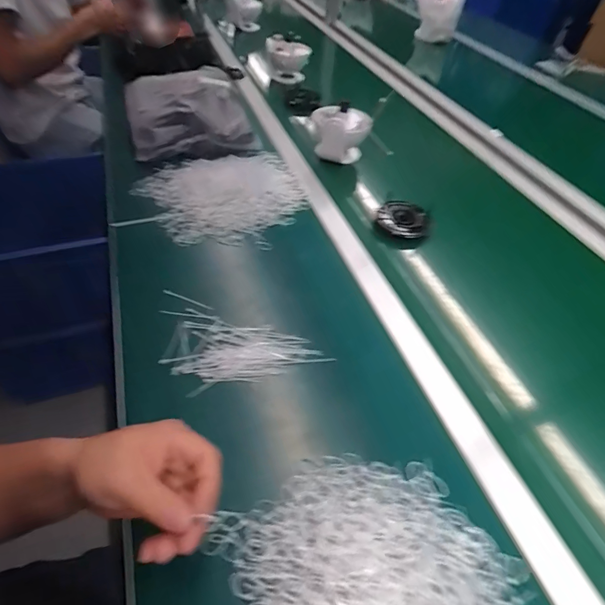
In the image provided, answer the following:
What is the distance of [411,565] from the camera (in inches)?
12.96

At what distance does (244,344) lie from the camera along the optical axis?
19.60 inches

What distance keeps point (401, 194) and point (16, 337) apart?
1.005 metres

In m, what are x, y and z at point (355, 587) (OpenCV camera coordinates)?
(0.044, 0.234, 0.314)

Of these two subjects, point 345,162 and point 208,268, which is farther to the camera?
point 345,162

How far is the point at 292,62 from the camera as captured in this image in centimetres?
106.6

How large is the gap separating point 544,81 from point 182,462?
1652mm

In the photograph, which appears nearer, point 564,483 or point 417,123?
point 564,483

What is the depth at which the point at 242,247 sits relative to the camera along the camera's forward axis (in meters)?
0.633

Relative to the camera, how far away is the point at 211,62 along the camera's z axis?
0.989 m

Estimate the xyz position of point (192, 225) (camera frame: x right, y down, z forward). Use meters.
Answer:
(-0.186, -0.129, 0.644)

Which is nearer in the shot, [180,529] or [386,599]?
[180,529]

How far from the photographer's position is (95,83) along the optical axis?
1.154m

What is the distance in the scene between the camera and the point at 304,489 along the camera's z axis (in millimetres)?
380

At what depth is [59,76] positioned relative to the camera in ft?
3.719

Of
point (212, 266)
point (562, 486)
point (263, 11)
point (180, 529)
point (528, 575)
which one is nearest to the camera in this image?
point (180, 529)

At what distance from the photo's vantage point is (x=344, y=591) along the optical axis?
0.313 metres

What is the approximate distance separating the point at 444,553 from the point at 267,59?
51.27 inches

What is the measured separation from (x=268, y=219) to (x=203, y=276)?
15.8 centimetres

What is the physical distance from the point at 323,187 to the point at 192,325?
1.649 ft

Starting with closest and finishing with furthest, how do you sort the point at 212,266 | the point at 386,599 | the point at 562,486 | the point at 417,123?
1. the point at 386,599
2. the point at 562,486
3. the point at 212,266
4. the point at 417,123

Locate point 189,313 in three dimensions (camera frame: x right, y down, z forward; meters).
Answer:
(-0.158, 0.016, 0.535)

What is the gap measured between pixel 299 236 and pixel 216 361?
0.269 m
